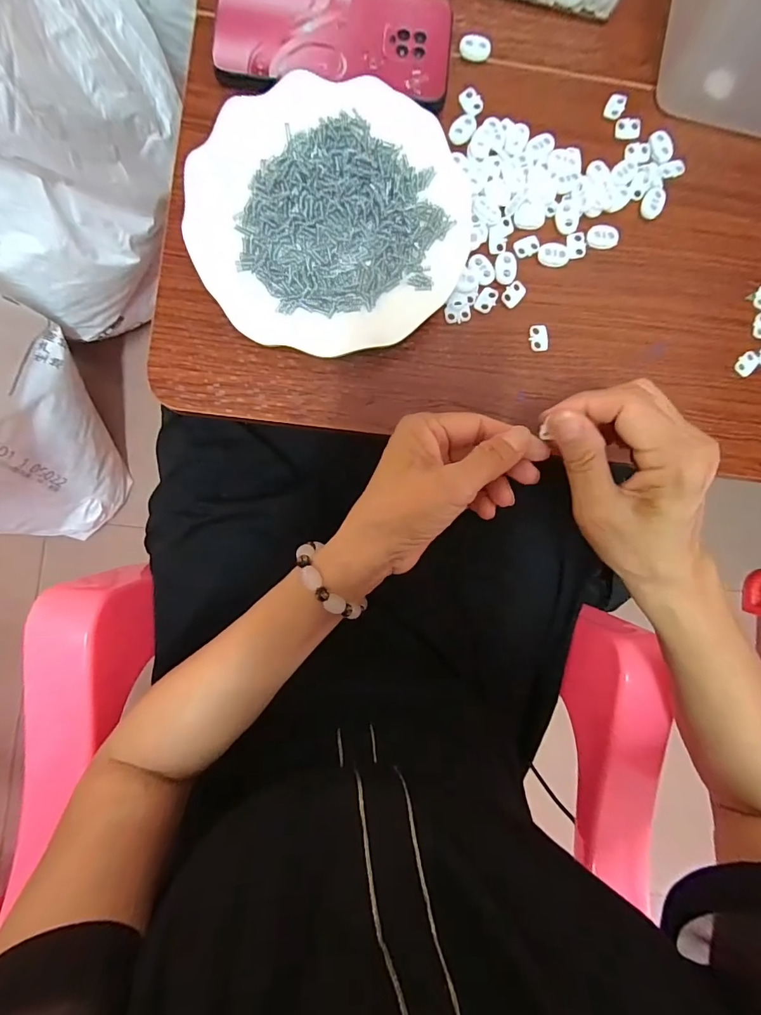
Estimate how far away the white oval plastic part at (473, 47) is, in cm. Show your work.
Edge pixels: (458, 48), (491, 48)
Real size: about 2.4 cm
Apparent size = 491 - 458 = 33 px
Focal length: about 430 px
Distance from the camera = focal length * real size / apparent size = 430 * 2.4 / 33 = 31.3 cm
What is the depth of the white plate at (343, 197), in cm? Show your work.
Edge pixels: (182, 213), (471, 213)
Real size: about 20.0 cm
Apparent size = 471 - 182 = 289 px
Distance from the camera = focal length * real size / apparent size = 430 * 20.0 / 289 = 29.8 cm
